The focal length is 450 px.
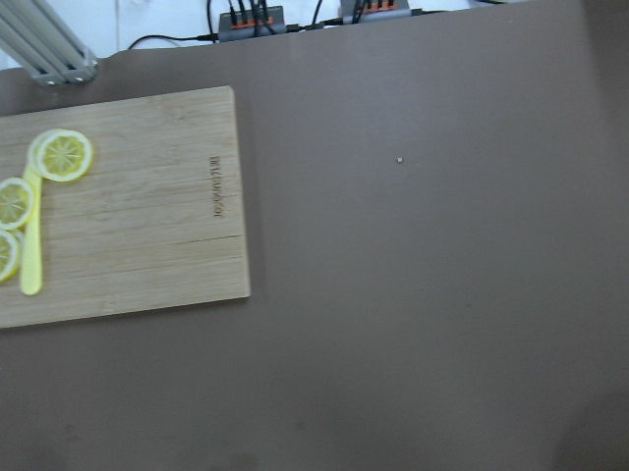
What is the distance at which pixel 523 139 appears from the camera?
50.6cm

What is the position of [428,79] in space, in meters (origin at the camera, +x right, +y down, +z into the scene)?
(0.130, -0.178, 0.524)

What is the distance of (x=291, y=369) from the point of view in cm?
46.6

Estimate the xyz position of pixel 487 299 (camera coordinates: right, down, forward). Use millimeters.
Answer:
(179, 68, 472)

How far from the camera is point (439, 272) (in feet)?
1.57

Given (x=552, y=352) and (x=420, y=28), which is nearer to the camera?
(x=552, y=352)

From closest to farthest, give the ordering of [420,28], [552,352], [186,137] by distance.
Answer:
[552,352] → [186,137] → [420,28]

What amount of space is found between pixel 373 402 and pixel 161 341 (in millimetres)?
228

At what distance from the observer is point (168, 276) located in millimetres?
474

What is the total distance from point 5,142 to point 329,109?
1.207 ft

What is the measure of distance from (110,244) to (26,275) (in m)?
0.09

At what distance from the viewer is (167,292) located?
1.545ft

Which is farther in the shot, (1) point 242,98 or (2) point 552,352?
(1) point 242,98

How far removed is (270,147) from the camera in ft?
1.69

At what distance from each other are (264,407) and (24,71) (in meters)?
0.48

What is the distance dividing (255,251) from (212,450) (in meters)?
0.20

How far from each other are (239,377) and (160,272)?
13.6 centimetres

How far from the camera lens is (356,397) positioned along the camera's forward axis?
45.8cm

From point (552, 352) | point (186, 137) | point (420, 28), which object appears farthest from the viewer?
point (420, 28)

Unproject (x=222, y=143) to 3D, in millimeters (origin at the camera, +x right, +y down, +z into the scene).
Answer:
(-102, -100, 500)

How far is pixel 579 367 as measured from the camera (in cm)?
45.5

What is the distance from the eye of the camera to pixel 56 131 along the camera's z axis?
49.9 centimetres

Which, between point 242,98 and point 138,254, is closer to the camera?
point 138,254
